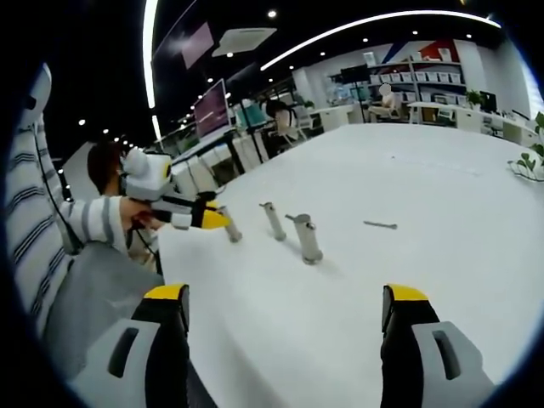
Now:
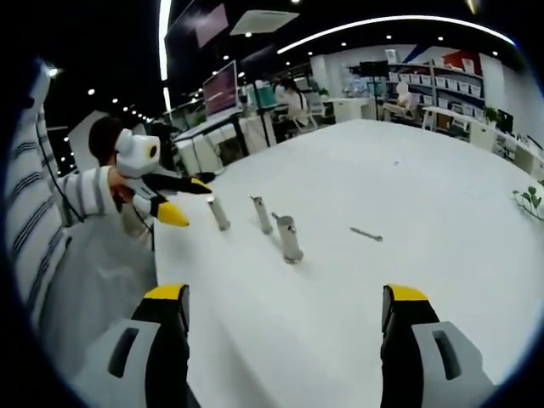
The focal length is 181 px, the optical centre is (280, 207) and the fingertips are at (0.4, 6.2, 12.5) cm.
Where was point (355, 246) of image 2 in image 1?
[372, 238]
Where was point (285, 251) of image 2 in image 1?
[303, 252]
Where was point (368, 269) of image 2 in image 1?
[387, 261]
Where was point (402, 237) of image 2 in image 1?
[414, 223]
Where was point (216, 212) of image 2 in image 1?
[226, 224]
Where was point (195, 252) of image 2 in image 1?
[209, 266]
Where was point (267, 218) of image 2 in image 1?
[279, 225]
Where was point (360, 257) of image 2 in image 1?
[379, 248]
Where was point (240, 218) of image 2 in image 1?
[251, 229]
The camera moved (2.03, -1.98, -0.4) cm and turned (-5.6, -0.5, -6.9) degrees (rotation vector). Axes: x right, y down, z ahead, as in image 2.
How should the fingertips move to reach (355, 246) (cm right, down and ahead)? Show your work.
In image 1: (372, 238)
Lens distortion: small
Without the rotation = (372, 238) rotated by (5.6, 0.5, 6.9) degrees = (369, 231)
Parallax in y = 231 − 246 = -15 px
Pixels from centre = 231 − 207 = 24 px
Depth = (focal length × move down − pixels from centre × move ahead) / parallax = (181 × (-1.98) − 24 × (-0.4)) / (-15) = (-358.38 − (-9.6)) / (-15) = -348.78 / (-15) = 23.3 cm
Right of the camera ≈ 10.4 cm
Down from the camera ≈ 5.4 cm
Offset = (right, down, depth) − fingertips = (10.4, 5.4, 23.3) − (0.4, 6.2, 12.5) = (10.0, -0.8, 10.8) cm
Between the fingers? no
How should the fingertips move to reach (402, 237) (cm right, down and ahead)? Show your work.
In image 1: (414, 223)
Lens distortion: too large to triangulate
Depth ≈ 21.5 cm
Right of the camera ≈ 17.5 cm
Down from the camera ≈ 4.3 cm
Offset = (right, down, depth) − fingertips = (17.5, 4.3, 21.5) − (0.4, 6.2, 12.5) = (17.1, -1.9, 9.0) cm
Between the fingers? no
